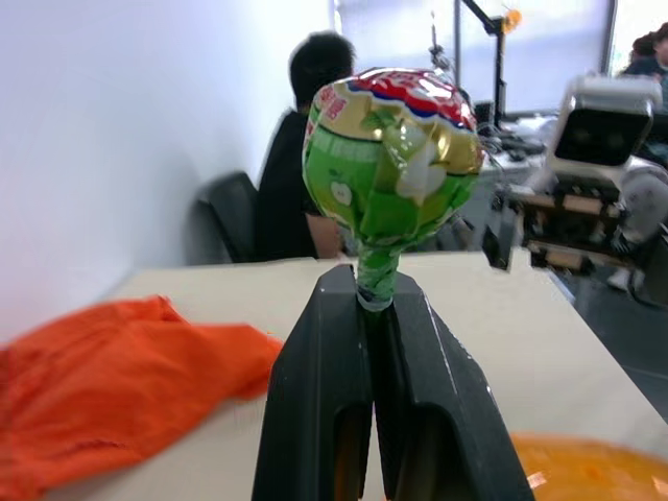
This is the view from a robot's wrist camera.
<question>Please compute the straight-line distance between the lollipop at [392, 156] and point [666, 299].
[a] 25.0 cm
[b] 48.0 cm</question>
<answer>[a] 25.0 cm</answer>
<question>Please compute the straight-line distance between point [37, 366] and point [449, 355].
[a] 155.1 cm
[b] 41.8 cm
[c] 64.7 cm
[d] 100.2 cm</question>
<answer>[c] 64.7 cm</answer>
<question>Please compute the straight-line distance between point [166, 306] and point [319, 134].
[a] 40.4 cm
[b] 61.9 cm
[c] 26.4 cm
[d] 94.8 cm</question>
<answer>[b] 61.9 cm</answer>
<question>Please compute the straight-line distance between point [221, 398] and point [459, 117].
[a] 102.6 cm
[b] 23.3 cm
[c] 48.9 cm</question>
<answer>[c] 48.9 cm</answer>
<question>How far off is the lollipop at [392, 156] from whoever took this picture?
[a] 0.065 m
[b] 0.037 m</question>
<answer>[a] 0.065 m</answer>
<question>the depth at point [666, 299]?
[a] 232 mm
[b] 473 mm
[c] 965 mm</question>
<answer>[a] 232 mm</answer>
